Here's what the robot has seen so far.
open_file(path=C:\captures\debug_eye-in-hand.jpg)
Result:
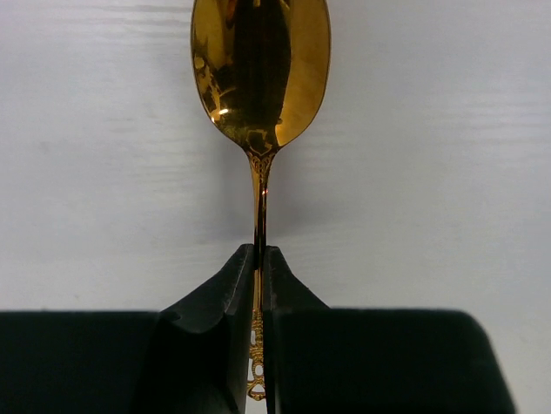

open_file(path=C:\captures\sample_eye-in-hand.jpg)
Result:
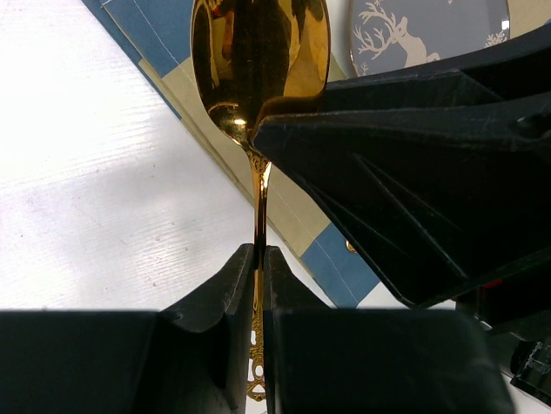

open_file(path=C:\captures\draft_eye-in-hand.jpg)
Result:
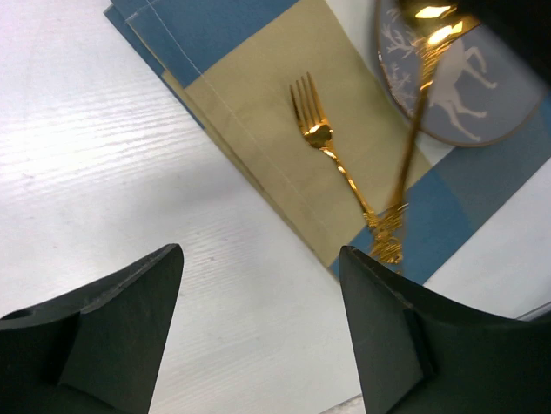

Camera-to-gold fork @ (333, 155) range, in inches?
11.9 inches
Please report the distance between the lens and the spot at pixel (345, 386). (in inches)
13.5 inches
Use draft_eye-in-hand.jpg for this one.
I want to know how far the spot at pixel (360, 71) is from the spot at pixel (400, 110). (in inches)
2.0 inches
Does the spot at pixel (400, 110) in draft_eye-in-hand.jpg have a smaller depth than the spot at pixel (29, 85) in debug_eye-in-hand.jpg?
No
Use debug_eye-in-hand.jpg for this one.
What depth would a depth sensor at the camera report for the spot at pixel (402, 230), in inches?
6.6 inches
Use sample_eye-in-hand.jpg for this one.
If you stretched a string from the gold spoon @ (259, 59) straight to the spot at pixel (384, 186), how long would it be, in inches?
2.0 inches
